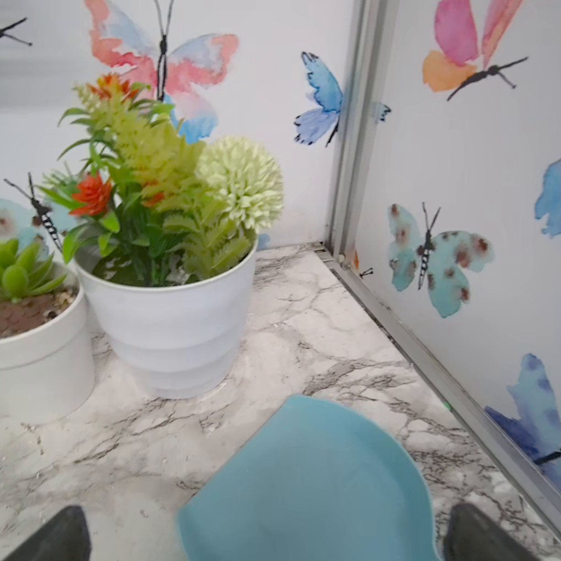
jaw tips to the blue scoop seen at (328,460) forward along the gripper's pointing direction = 5.1 inches
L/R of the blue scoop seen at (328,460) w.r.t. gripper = Right
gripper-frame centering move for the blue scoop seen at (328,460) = Right: 1.9 inches, down: 4.3 inches
